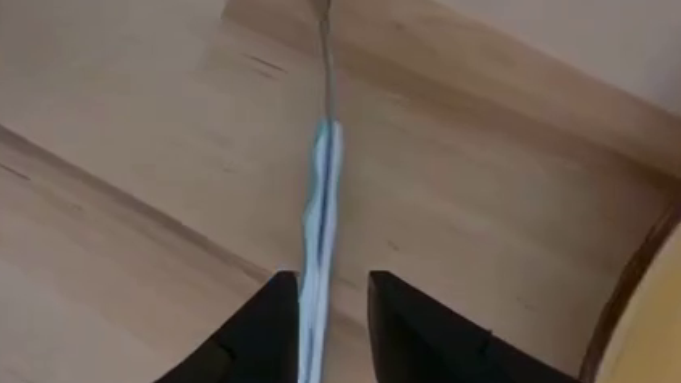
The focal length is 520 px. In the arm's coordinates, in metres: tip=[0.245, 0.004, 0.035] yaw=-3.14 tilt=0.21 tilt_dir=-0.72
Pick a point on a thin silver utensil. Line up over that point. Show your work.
Thin silver utensil: pixel (319, 222)
Going straight down, the gripper lands at: (349, 235)
Offset right in the picture ~ -0.010 m
Offset up in the picture ~ 0.004 m
Picture right, in the arm's axes = (cos(yaw), sin(yaw)) = (cos(-3.14), sin(-3.14)) = (-1.000, -0.002)
Picture up, in the arm's axes = (-sin(yaw), cos(yaw)) = (0.002, -1.000)
Move = offset right * picture right + offset up * picture up = -0.010 * (-1.000, -0.002) + 0.004 * (0.002, -1.000) = (0.010, -0.004) m
Goal = tip + move = (0.245, 0.004) + (0.010, -0.004) = (0.255, 0.000) m
Distance to move = sqrt(0.010**2 + (-0.004)**2) = 0.011 m
Lined up before moving (within 0.02 m)? 0.011 < 0.02, so yes
